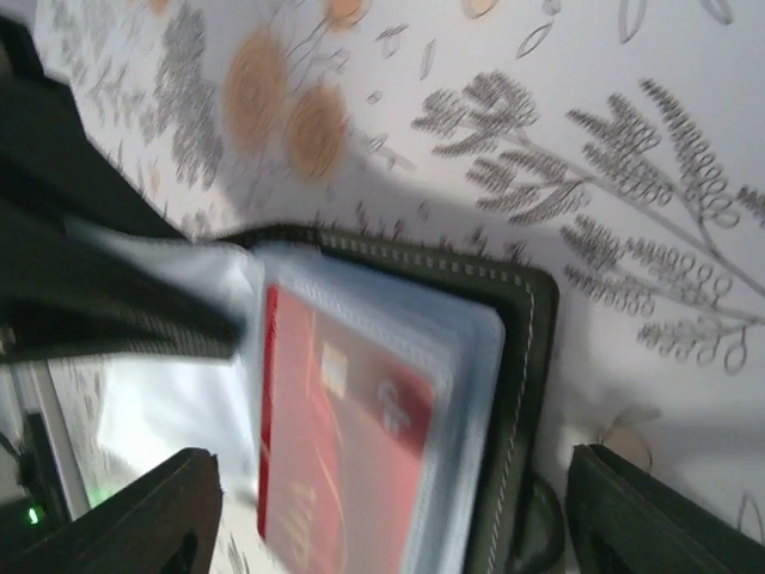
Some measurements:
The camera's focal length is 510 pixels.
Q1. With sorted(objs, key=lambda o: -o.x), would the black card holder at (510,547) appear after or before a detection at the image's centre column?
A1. before

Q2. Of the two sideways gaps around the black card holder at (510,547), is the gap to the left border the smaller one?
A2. no

